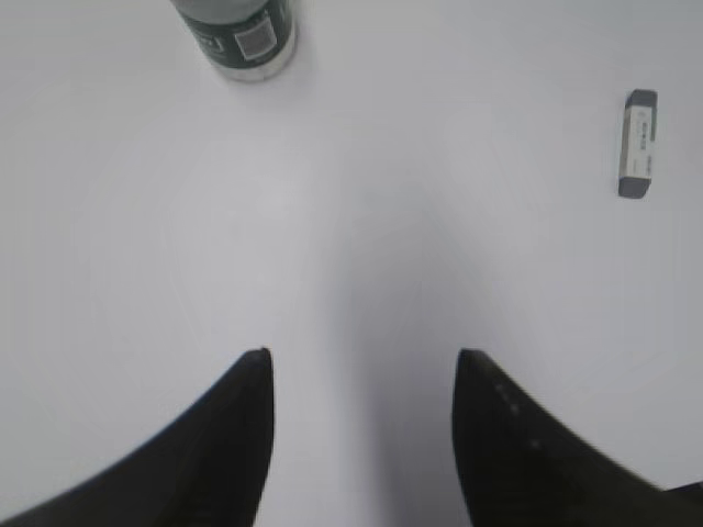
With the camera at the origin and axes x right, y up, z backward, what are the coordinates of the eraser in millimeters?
178, 84, -336
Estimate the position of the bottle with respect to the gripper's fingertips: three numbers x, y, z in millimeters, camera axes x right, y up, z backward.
-59, 141, -167
